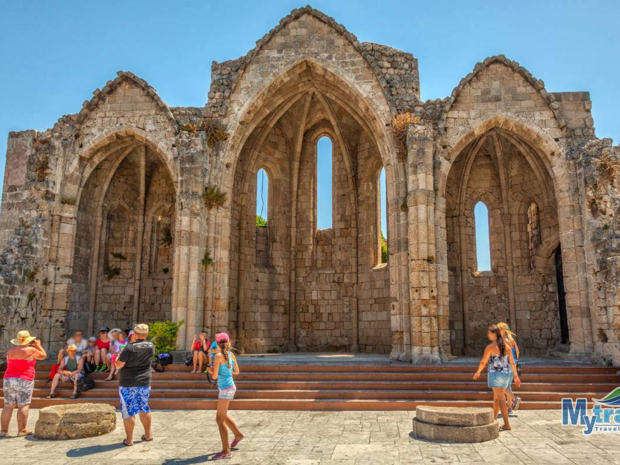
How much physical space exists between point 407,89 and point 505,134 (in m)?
3.60

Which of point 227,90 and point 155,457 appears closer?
point 155,457

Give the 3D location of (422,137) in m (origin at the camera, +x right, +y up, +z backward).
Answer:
(3.04, 2.56, -13.74)

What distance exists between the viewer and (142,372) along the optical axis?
22.8 ft

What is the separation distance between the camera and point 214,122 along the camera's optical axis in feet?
50.4

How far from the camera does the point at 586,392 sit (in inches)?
407

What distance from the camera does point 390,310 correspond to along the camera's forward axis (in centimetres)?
1478

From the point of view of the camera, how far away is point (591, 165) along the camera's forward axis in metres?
13.6

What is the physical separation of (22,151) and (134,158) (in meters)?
3.37

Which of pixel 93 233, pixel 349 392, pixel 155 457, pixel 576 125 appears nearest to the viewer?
pixel 155 457

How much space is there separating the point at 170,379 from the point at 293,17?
1100 cm

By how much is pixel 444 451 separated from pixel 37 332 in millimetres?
12266

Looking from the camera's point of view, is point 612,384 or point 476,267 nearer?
point 612,384

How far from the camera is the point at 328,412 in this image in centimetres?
970

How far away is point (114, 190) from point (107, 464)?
13.2m

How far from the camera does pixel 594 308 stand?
1307 centimetres

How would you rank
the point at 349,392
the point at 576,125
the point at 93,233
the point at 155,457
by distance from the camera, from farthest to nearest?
1. the point at 93,233
2. the point at 576,125
3. the point at 349,392
4. the point at 155,457

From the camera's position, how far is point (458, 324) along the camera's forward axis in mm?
16843

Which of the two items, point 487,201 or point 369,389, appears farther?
point 487,201

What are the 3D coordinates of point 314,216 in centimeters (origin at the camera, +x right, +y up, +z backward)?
(16, 59, -1885)

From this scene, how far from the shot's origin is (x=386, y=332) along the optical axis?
16838mm

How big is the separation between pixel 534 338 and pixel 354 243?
21.8 ft

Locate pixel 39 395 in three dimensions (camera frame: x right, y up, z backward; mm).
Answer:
(-5733, -3455, -11062)
